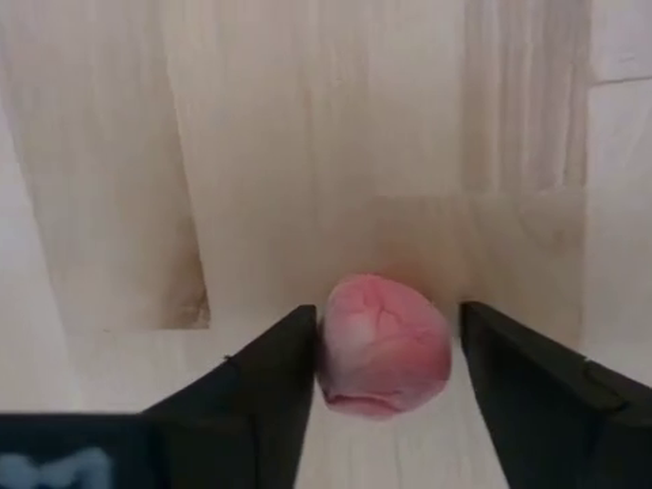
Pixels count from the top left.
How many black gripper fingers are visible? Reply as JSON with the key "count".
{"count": 2}
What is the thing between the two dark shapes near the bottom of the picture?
A small, wrinkled, pinkish-red roundish object
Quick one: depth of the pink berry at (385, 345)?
80 mm
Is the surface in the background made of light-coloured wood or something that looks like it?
Yes, the surface has a pale wood-grain look.
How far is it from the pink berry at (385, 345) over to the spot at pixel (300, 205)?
34 mm
